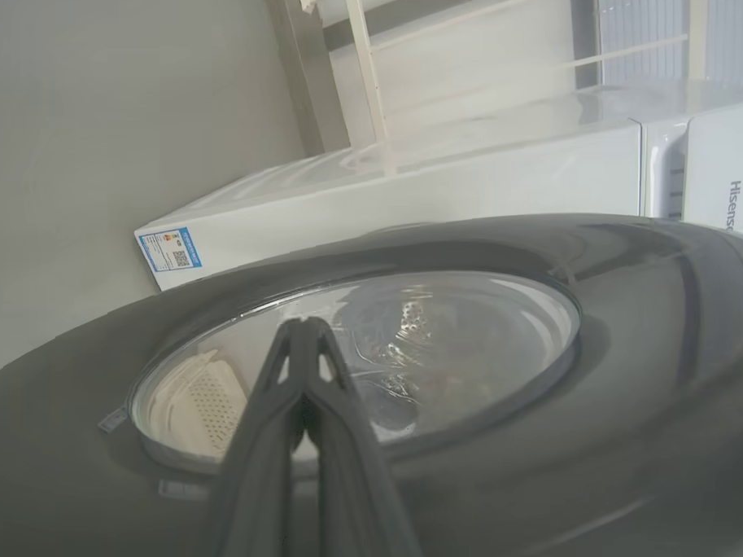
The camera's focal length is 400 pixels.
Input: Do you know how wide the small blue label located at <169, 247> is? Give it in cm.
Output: Around 7 centimetres, I'd say.
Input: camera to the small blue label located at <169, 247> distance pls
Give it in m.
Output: Roughly 0.63 metres.
